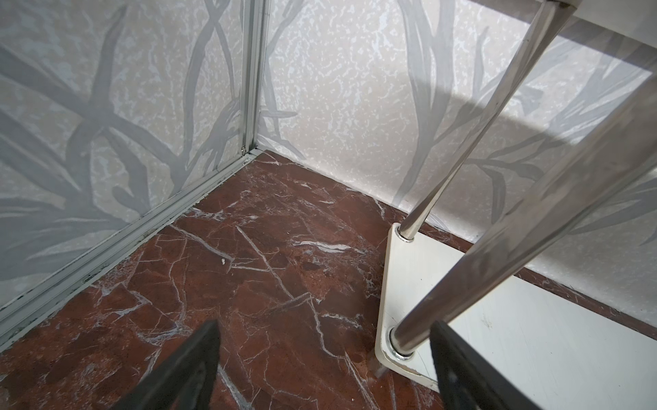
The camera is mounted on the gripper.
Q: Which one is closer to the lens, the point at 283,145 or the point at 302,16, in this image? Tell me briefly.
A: The closer one is the point at 302,16.
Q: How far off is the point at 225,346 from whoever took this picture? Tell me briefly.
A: About 9.6 inches.
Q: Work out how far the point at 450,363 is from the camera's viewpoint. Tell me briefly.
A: Its depth is about 3.1 inches.
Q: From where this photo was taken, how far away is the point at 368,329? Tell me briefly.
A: 11.9 inches.
